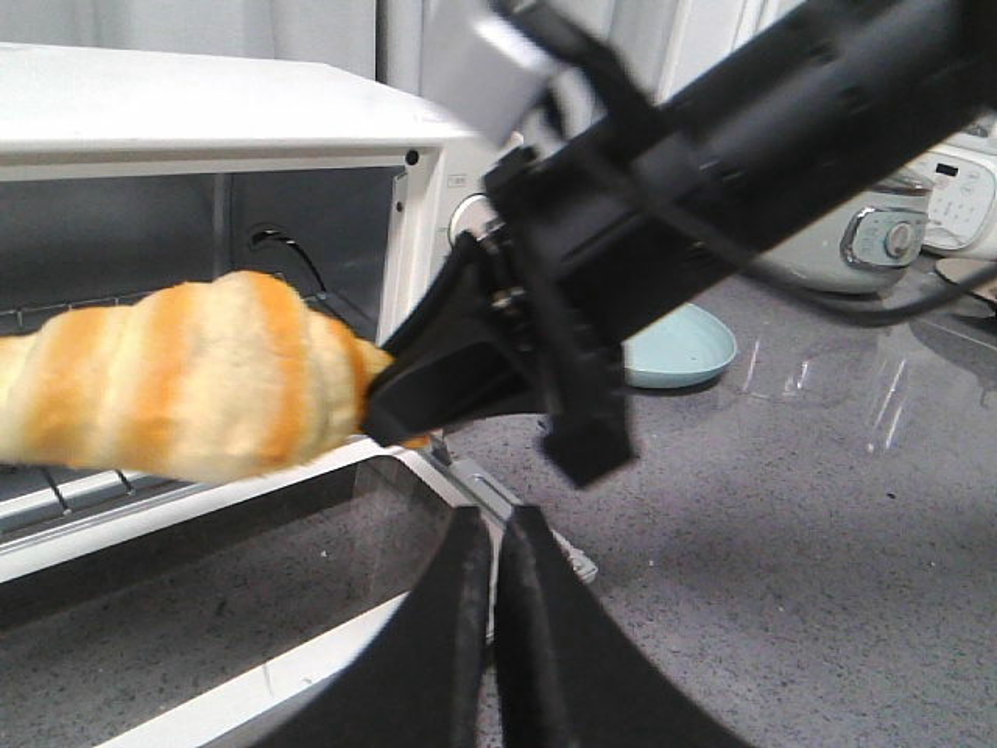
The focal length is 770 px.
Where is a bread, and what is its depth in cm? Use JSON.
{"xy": [187, 374], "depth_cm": 23.3}
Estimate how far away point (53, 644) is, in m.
0.33
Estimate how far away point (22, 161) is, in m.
0.27
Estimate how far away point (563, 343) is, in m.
0.22
